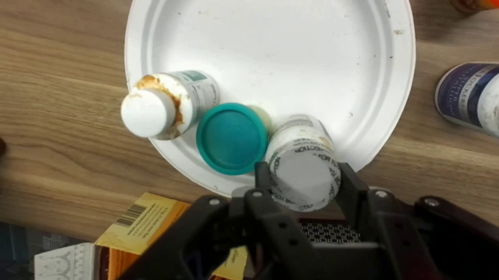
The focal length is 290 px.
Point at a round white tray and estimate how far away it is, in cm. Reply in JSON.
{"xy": [314, 57], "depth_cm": 22.8}
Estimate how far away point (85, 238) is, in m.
0.308
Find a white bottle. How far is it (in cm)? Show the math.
Position in the image: (170, 97)
Edges: (167, 72), (173, 138)
Size in the image = sqrt((173 - 167)^2 + (138 - 72)^2) = 66 px
Physical size: about 4.0 cm
Distance from the camera = focal length * physical size / size in the image = 290 * 4.0 / 66 = 17.6 cm
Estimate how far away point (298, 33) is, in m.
0.224
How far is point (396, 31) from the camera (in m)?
0.198
